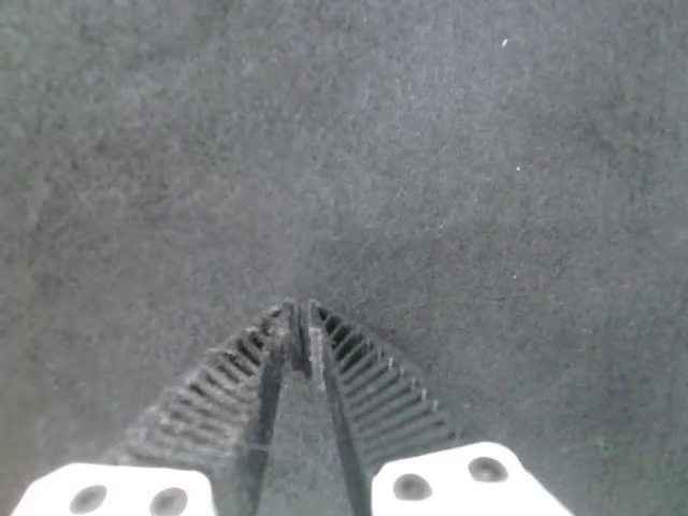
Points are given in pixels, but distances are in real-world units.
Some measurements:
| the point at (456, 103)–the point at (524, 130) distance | 1.9 centimeters |
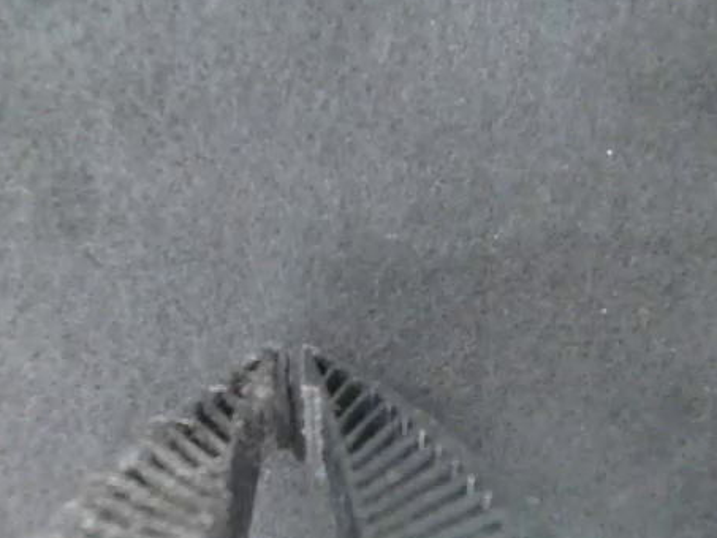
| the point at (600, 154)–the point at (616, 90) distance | 1.1 centimeters |
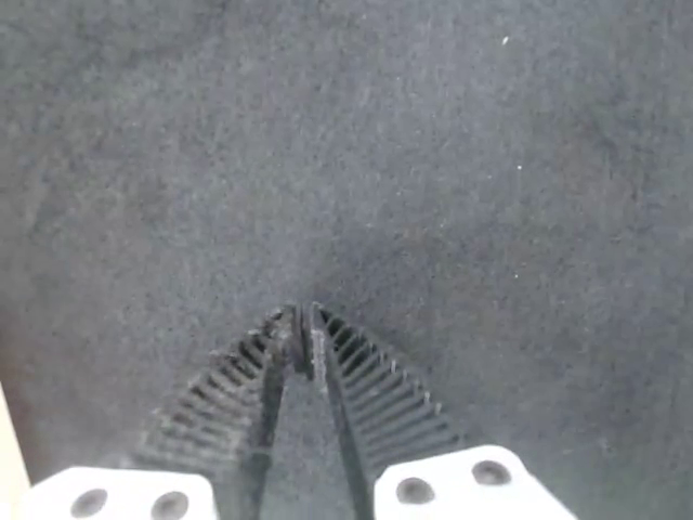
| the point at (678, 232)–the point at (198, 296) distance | 13.0 centimeters |
